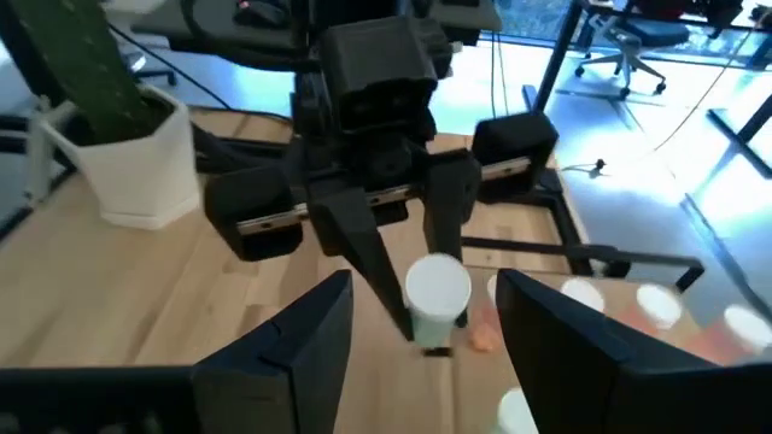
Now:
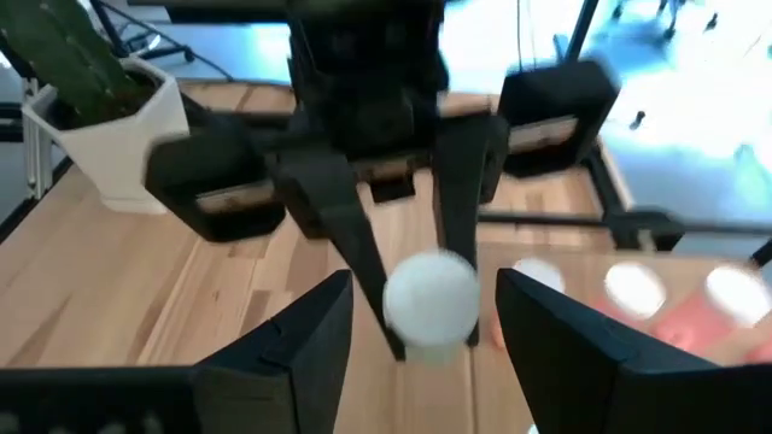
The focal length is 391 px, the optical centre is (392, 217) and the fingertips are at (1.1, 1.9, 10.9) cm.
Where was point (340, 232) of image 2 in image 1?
[360, 247]
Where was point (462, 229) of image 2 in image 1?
[450, 243]
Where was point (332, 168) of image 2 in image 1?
[355, 198]
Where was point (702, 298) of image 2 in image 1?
[635, 309]
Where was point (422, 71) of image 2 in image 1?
[418, 127]
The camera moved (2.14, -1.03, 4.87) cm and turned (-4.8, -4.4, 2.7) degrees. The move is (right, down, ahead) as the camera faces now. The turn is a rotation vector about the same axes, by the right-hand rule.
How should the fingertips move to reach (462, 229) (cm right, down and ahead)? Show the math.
Match in image 1: (450, 243)
Lens distortion: small
Without the rotation = (450, 243) rotated by (4.8, 4.4, -2.7) degrees = (481, 207)
Parallax in y = 207 - 229 = -22 px
Pixels from centre = 207 - 217 = -10 px
Depth = (focal length · move down - pixels from centre · move ahead) / parallax = (391 · (-1.03) - (-10) · 4.87) / (-22) = (-402.73 - (-48.7)) / (-22) = -354.03 / (-22) = 16.1 cm
Right of the camera = (x - centre x) · depth / focal length = (462 - 392) · 16.1 / 391 = 2.9 cm
Down from the camera = (y - centre y) · depth / focal length = (229 - 217) · 16.1 / 391 = 0.5 cm
Offset = (right, down, depth) - fingertips = (2.9, 0.5, 16.1) - (1.1, 1.9, 10.9) = (1.8, -1.4, 5.2) cm
Would closing now pinch that exact spot? no
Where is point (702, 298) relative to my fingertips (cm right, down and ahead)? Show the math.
Match in image 1: (635, 309)
Lens distortion: small
Without the rotation = (635, 309) rotated by (4.8, 4.4, -2.7) degrees = (678, 266)
Parallax in y = 266 - 298 = -32 px
Pixels from centre = 266 - 217 = 49 px
Depth = (focal length · move down - pixels from centre · move ahead) / parallax = (391 · (-1.03) - 49 · 4.87) / (-32) = (-402.73 - 238.63) / (-32) = -641.36 / (-32) = 20.0 cm
Right of the camera ≈ 16.0 cm
Down from the camera ≈ 4.2 cm
Offset = (right, down, depth) - fingertips = (16.0, 4.2, 20.0) - (1.1, 1.9, 10.9) = (14.9, 2.3, 9.1) cm
Would closing now pinch that exact spot? no
